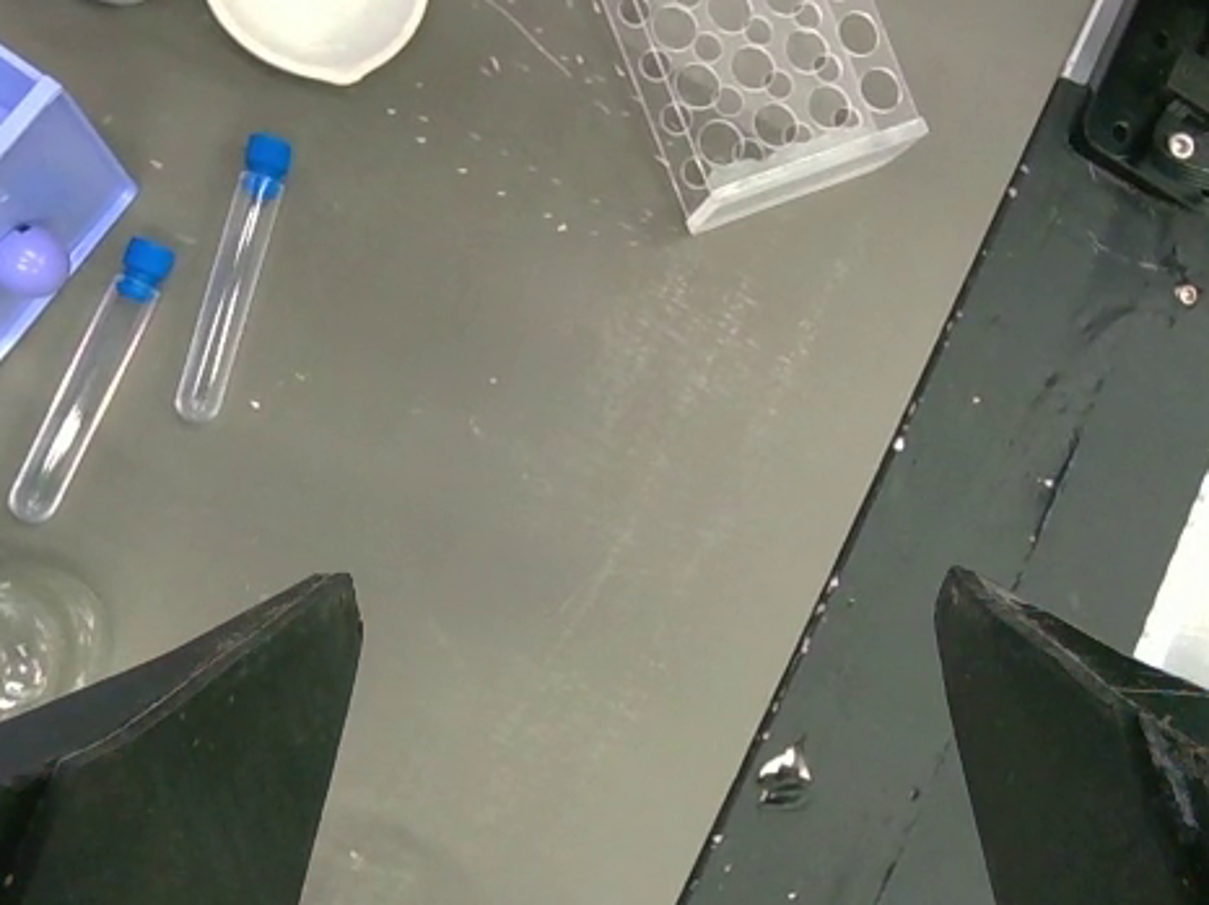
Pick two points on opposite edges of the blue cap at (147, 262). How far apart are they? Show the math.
Physical span ~ 1.8 cm
Opposite edges: (135, 300), (155, 241)
Apparent span = sqrt((155 - 135)**2 + (300 - 241)**2) = 62 px
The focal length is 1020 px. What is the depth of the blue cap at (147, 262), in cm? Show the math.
Distance from the camera = focal length * physical span / apparent span = 1020 * 1.8 / 62 = 29.6 cm
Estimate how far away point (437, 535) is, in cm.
32.0
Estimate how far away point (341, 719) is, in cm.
14.2
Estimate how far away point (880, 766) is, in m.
0.346
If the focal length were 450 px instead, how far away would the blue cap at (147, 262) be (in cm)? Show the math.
Distance from the camera = focal length * physical span / apparent span = 450 * 1.8 / 62 = 13.1 cm
